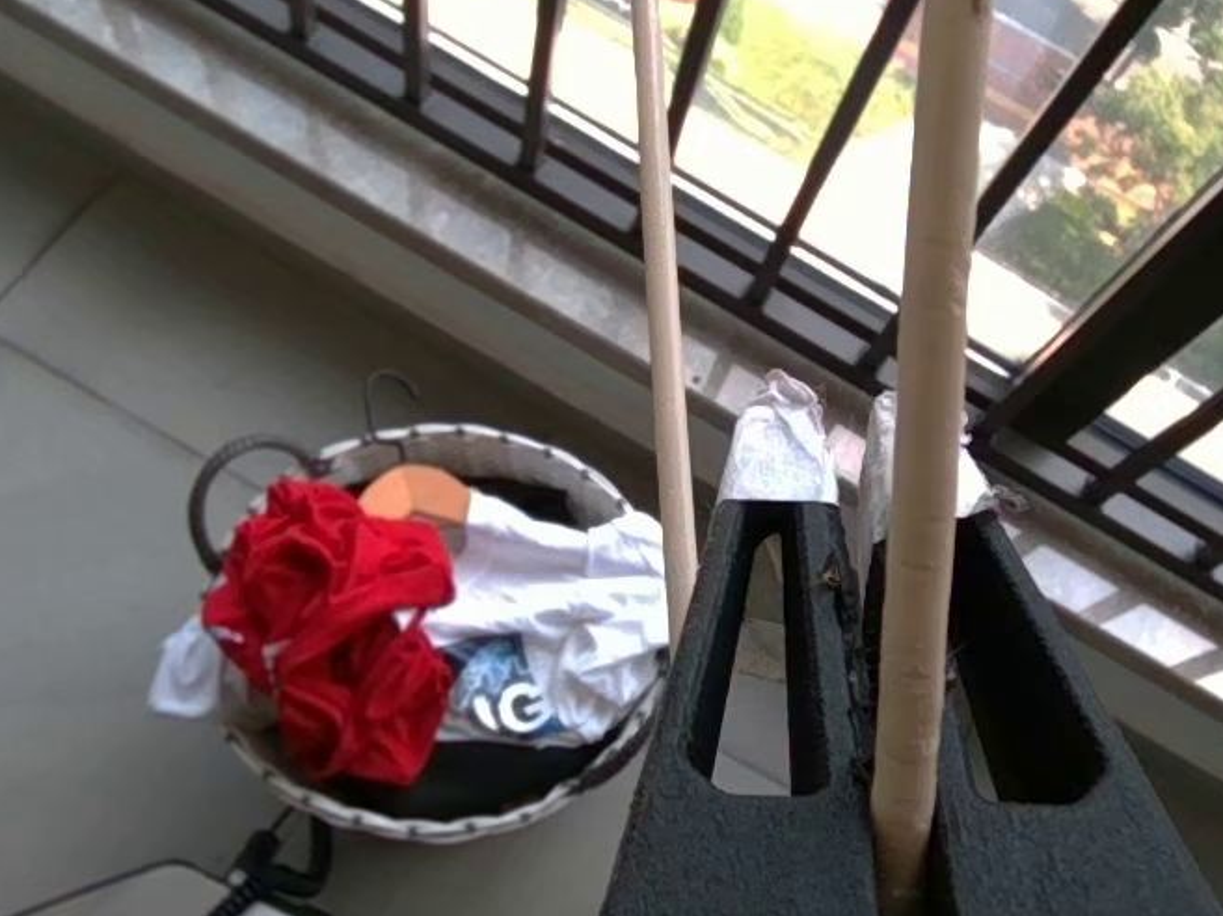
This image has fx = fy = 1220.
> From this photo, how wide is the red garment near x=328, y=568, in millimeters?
187 mm.
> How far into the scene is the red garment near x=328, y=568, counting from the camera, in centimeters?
87.5 cm.
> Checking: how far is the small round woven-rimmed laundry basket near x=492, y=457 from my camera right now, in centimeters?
106.8 cm.
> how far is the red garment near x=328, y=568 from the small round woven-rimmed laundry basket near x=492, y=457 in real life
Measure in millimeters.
224 mm.
